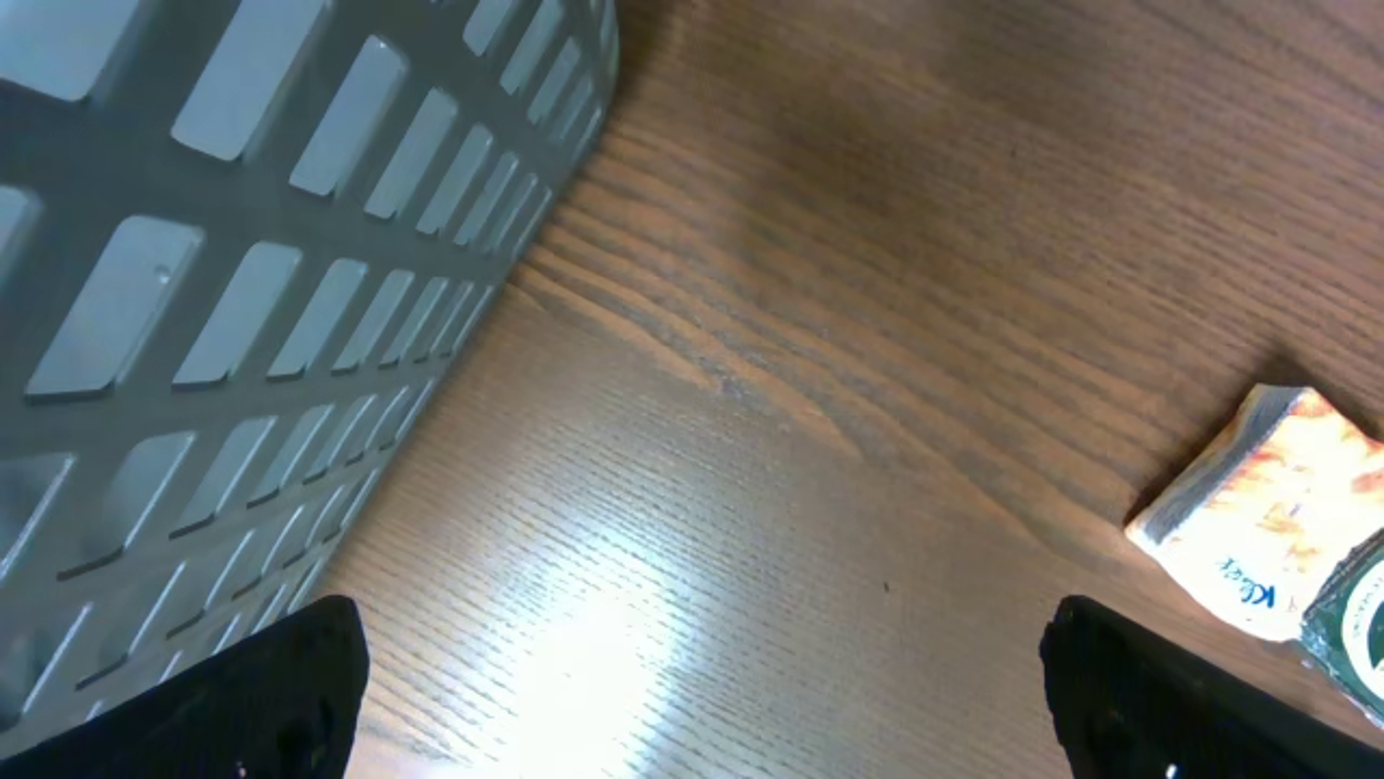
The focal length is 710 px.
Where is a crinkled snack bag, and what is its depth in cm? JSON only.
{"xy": [1270, 507], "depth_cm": 23.3}
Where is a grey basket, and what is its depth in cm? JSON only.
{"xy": [290, 161], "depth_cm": 11.5}
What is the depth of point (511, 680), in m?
0.284
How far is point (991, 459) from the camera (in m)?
0.267
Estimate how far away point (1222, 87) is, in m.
0.257
